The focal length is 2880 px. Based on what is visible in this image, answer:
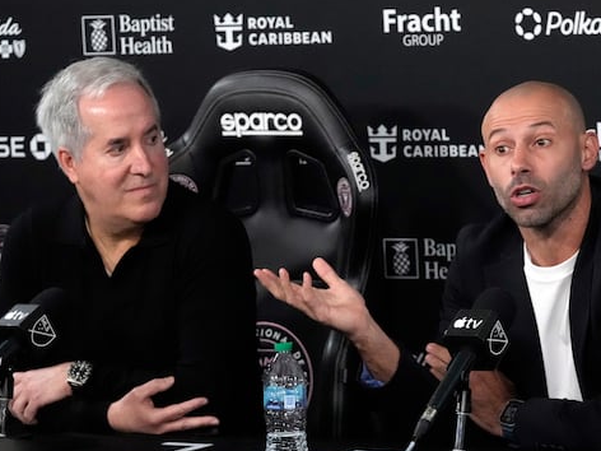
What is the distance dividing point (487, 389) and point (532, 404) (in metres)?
0.42

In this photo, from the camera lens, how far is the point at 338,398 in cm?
704

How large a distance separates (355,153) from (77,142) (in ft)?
2.47

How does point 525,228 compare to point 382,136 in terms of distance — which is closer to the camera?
point 525,228

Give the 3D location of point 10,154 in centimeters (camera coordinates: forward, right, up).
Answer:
(886, -89, 22)

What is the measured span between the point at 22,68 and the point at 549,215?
3.12m

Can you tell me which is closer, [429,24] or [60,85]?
[60,85]

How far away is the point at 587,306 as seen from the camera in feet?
19.3

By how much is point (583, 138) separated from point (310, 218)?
1.19 meters

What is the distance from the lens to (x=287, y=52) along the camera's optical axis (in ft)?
26.6

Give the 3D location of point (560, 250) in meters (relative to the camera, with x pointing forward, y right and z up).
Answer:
(6.10, 0.55, -0.05)

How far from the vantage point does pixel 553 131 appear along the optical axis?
610 cm

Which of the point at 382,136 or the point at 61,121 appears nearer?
the point at 61,121

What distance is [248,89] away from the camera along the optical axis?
7.22m

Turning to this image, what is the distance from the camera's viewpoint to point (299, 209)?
23.7 feet

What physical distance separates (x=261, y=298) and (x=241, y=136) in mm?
440

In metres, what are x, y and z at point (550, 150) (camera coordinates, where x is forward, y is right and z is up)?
(6.09, 0.53, 0.16)

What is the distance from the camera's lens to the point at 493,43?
7677mm

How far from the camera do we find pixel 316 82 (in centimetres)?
711

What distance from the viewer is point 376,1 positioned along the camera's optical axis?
311 inches

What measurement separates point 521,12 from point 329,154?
0.85 metres
